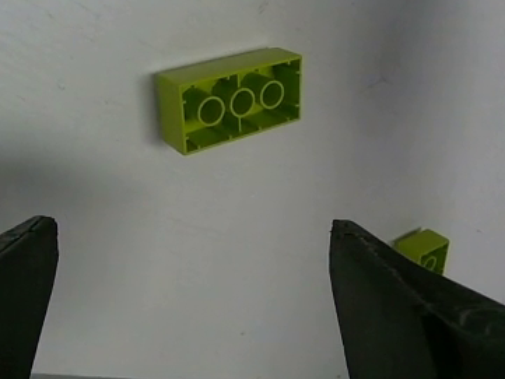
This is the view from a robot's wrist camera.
1. If some code reports x(the small lime brick seen at (420, 249)) > x(the lime two-by-three brick seen at (231, 101)) for this photo, which way across the image, left or right, does its x-axis run?
right
2. Suppose a laser rangefinder on the camera measures both. Which reflection returns later, the lime two-by-three brick seen at (231, 101) or the small lime brick seen at (420, 249)?
the small lime brick
3. Which statement about distance from the camera is false: the small lime brick seen at (420, 249) is nearer or the lime two-by-three brick seen at (231, 101) is nearer?
the small lime brick is nearer
4. If someone pokes the left side of the small lime brick seen at (420, 249) from the camera's perspective, does it slide closer or farther with respect to the lime two-by-three brick seen at (231, 101)?
farther
